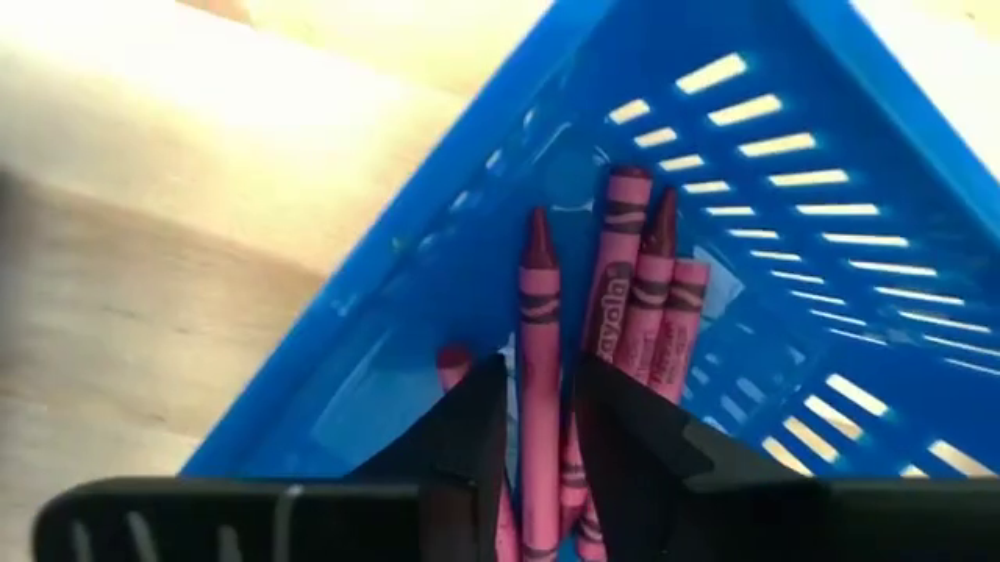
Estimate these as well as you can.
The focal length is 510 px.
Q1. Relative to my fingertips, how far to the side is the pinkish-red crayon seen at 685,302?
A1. 3.1 centimeters to the right

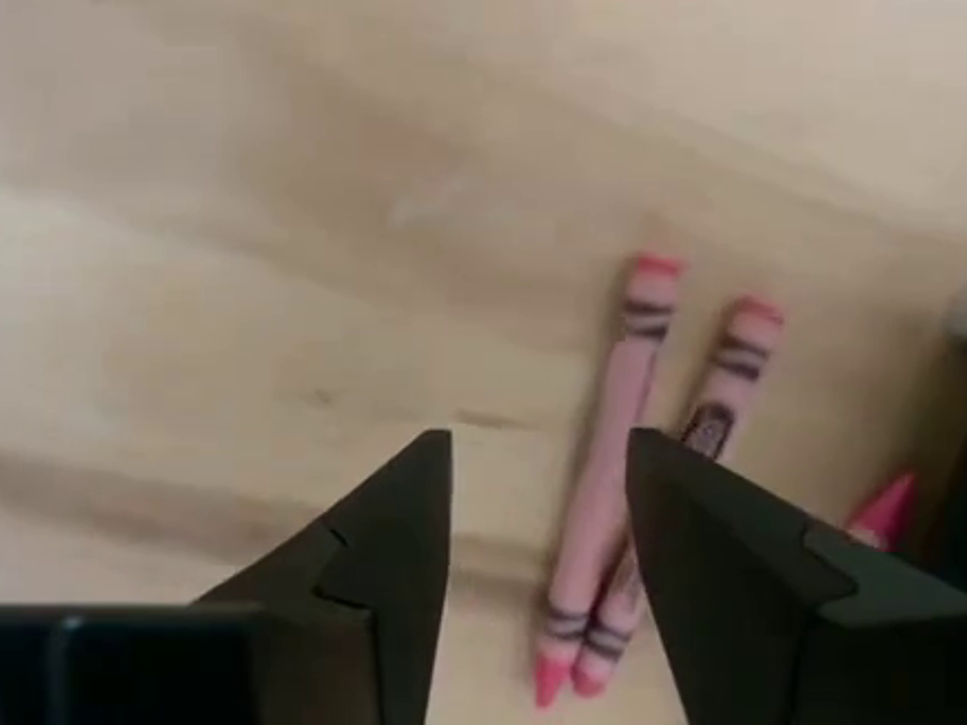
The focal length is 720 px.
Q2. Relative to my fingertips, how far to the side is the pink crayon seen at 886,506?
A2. 7.2 centimeters to the right

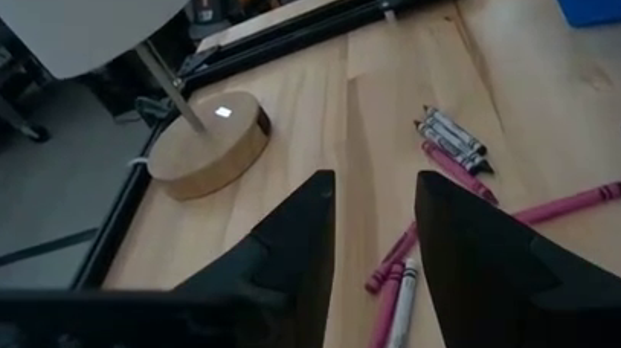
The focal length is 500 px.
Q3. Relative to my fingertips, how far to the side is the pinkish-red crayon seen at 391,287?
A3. 2.6 centimeters to the right

